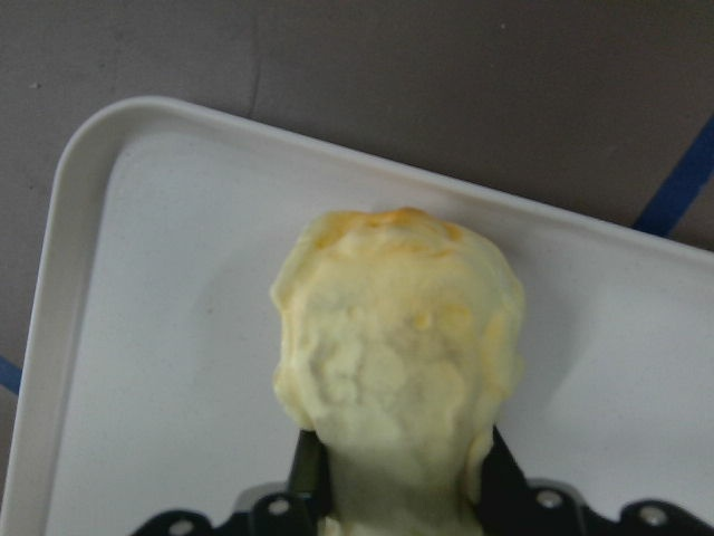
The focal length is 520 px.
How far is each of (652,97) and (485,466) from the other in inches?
4.36

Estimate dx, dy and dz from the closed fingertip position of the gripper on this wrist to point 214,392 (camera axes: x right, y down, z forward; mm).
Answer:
(-60, -16, 15)

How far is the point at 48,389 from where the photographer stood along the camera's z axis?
0.590 feet

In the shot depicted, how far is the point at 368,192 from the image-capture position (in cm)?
15.7

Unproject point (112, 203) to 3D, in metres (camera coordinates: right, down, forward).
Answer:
(-0.081, -0.021, 0.170)

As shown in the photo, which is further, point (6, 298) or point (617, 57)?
point (6, 298)

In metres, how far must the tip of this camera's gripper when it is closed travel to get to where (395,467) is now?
0.041

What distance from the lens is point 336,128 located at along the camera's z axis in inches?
6.23

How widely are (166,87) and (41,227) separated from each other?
6.6 centimetres

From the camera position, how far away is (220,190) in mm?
164

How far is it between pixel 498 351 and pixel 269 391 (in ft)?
0.267

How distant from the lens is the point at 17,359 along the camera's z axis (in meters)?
0.186

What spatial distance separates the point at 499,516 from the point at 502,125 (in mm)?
104

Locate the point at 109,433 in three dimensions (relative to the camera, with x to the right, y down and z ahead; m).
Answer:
(-0.088, 0.059, 0.183)

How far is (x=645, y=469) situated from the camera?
0.158 m

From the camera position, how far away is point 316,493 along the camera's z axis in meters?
0.122

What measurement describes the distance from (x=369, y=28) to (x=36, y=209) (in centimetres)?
12.7

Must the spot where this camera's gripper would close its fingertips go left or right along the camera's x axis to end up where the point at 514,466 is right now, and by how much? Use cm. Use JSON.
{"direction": "right", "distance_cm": 2.6}

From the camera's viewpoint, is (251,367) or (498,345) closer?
(498,345)

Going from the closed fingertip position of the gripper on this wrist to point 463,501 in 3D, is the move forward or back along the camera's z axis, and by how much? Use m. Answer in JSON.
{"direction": "back", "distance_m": 0.037}

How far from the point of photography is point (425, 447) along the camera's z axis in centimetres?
12.0

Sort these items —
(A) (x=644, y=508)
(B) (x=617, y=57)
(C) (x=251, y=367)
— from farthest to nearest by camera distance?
(C) (x=251, y=367), (B) (x=617, y=57), (A) (x=644, y=508)

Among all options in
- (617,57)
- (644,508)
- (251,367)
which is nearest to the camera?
(644,508)

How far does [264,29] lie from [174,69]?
3.2 centimetres

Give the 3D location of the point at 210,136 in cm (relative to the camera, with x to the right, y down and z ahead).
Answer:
(-4.6, -4.1, 16.2)

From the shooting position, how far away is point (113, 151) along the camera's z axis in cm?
16.6

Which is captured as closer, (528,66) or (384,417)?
(384,417)
